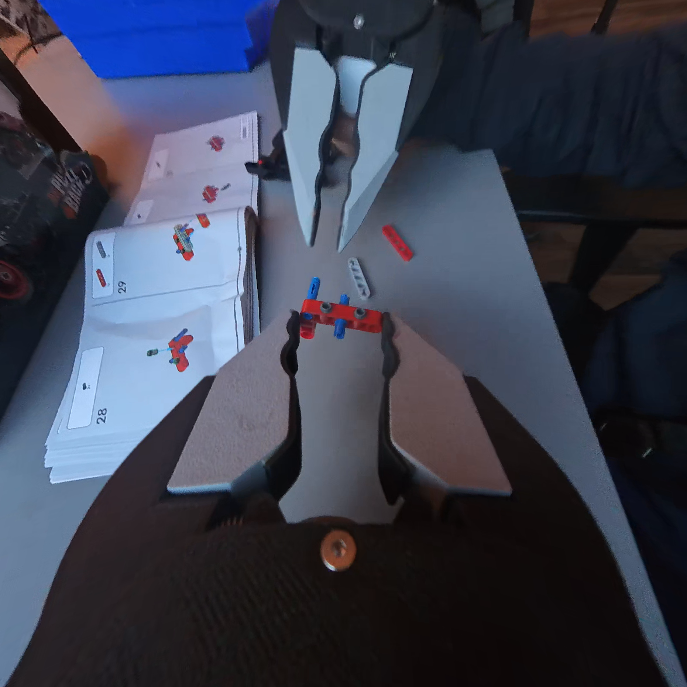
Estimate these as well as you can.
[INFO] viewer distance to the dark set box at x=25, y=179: 228mm
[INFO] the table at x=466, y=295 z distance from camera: 206mm
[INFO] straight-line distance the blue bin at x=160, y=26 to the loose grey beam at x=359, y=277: 474mm
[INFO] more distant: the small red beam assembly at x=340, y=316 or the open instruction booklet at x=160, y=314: The open instruction booklet
